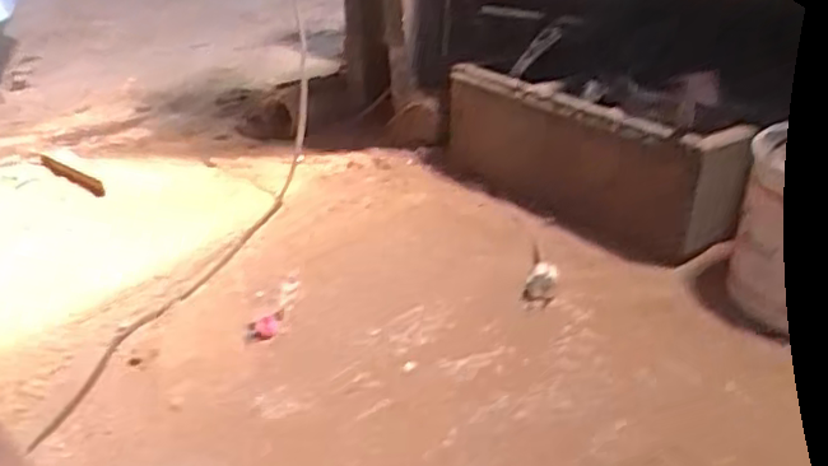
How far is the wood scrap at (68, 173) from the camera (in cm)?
149.5
